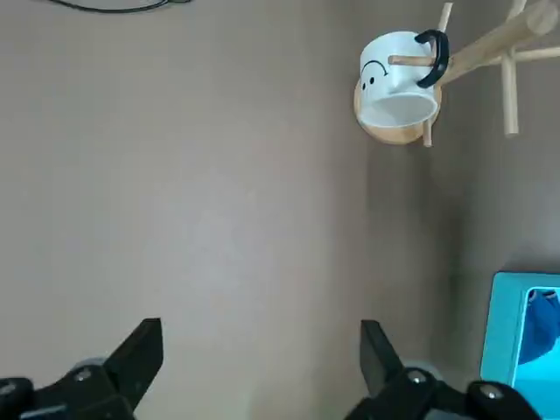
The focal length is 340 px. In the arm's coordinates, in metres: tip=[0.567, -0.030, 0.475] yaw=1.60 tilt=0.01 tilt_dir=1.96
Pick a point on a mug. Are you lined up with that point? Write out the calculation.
Mug: at (397, 96)
Spot straight below the gripper: (278, 210)
Offset right in the image ≈ 0.146 m
Offset up in the image ≈ 0.158 m
Image right, in the arm's axes = (cos(yaw), sin(yaw)) = (cos(1.60), sin(1.60)) = (-0.029, 1.000)
Image up, in the arm's axes = (-sin(yaw), cos(yaw)) = (-1.000, -0.029)
Move = offset right × image right + offset up × image up = 0.146 × (-0.029, 1.000) + 0.158 × (-1.000, -0.029) = (-0.162, 0.141) m
New position = tip + move = (0.567, -0.030) + (-0.162, 0.141) = (0.405, 0.111) m
Length of the move = √((-0.162)² + 0.141²) = 0.215 m
Lined up (within 0.02 m)? 0.215 ≥ 0.02, so no
